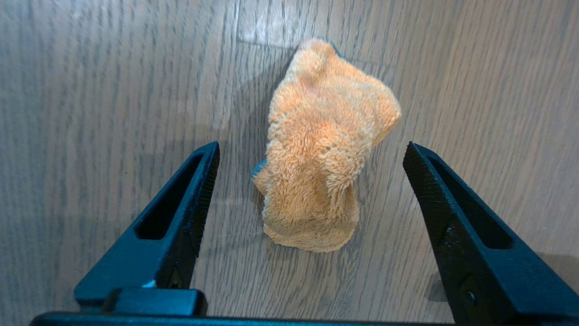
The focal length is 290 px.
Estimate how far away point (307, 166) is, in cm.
17.0
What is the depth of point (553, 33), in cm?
28.9
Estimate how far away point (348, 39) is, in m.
0.238
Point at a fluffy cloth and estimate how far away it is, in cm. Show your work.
Position in the image: (324, 149)
Edges: (268, 129), (362, 167)
Size in pixels = sqrt((362 - 268)^2 + (167 - 129)^2) = 101 px
Actual size ≈ 6.1 cm
Depth = focal length * actual size / size in pixels = 290 * 6.1 / 101 = 17.5 cm
